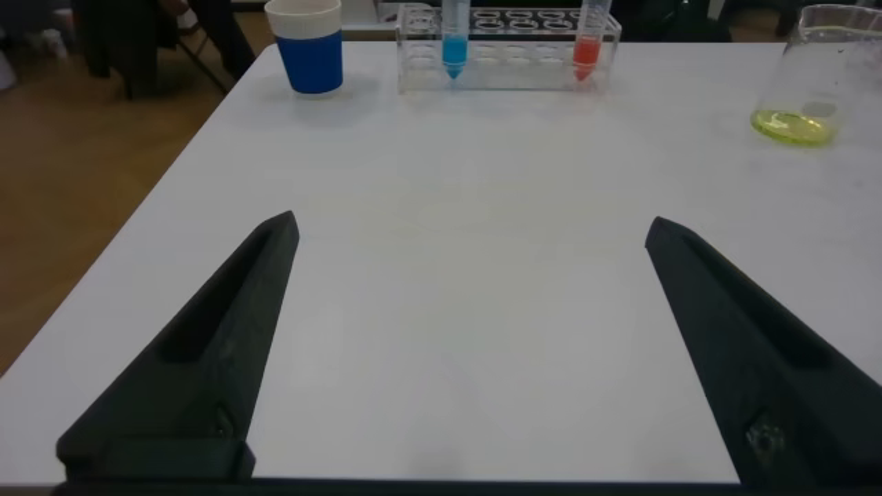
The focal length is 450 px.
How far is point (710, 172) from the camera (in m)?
0.39
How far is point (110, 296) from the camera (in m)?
0.29
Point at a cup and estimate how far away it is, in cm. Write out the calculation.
Pixel: (305, 19)
Endpoints: (278, 47), (340, 46)
Size in pixels = √((340 − 278)² + (47 − 46)²) = 62 px
Actual size ≈ 6.3 cm
Depth = focal length × actual size / size in pixels = 450 × 6.3 / 62 = 45.7 cm
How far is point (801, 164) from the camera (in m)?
0.40
